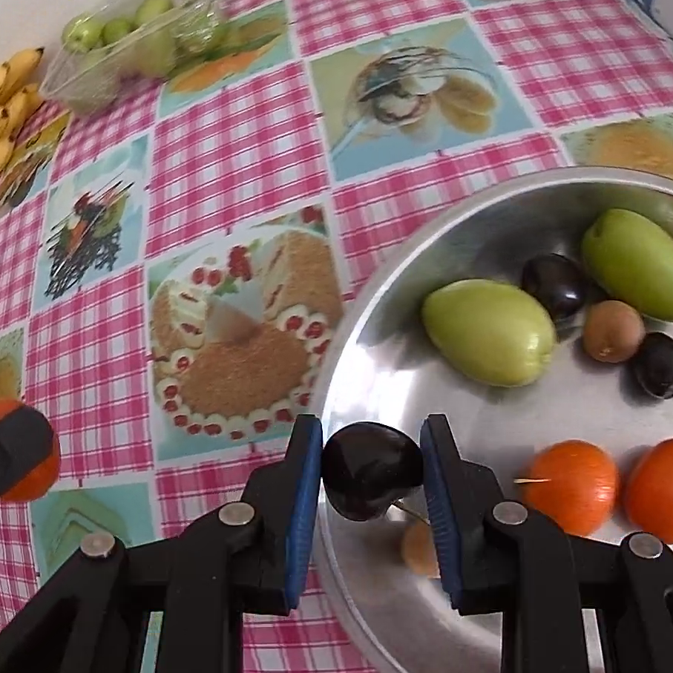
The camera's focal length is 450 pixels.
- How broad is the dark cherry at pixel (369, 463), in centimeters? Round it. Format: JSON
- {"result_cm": 3}
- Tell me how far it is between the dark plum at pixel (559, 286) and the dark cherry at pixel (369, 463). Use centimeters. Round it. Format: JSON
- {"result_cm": 11}
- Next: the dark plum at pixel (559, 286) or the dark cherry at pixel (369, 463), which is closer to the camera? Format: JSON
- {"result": "dark cherry"}
